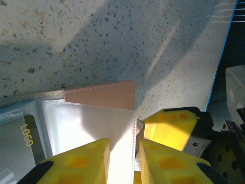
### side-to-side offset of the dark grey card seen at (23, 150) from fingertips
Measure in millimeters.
61 millimeters left

